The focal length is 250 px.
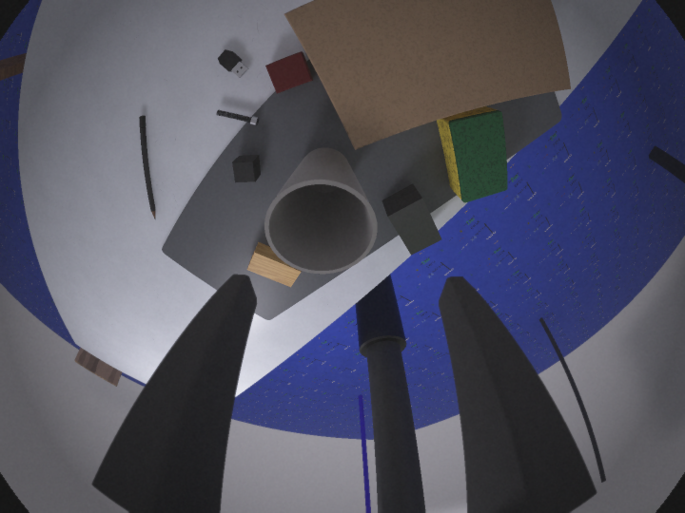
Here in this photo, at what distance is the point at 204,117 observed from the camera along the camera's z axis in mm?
202

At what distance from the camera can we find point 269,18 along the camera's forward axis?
146 millimetres

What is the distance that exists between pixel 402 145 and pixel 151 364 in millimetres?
873

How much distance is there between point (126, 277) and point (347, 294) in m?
0.406

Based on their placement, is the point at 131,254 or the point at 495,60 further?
the point at 131,254

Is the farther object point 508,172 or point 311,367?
point 311,367

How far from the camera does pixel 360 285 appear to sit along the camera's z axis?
36.1 centimetres

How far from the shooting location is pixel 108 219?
0.865 ft

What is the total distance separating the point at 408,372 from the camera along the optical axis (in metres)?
2.073

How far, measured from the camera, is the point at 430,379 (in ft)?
7.365

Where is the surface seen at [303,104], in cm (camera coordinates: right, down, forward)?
(-3.7, -14.2, 20.3)

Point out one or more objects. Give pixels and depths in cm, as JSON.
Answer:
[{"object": "sponge", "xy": [475, 152], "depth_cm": 19.8}, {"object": "box", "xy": [427, 58], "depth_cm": 10.7}, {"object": "cup", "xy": [322, 216], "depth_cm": 23.1}, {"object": "USB stick", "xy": [232, 63], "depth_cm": 16.5}, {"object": "block", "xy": [246, 168], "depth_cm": 22.0}, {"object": "bolt", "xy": [239, 117], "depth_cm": 20.0}]

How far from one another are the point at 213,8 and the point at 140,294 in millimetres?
468

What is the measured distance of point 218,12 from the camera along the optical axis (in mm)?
133

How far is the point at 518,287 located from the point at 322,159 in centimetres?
171.0

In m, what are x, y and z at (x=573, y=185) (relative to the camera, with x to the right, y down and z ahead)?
(1.231, -0.378, 0.905)

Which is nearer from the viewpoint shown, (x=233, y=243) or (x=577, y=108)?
(x=233, y=243)

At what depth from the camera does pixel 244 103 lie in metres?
0.199
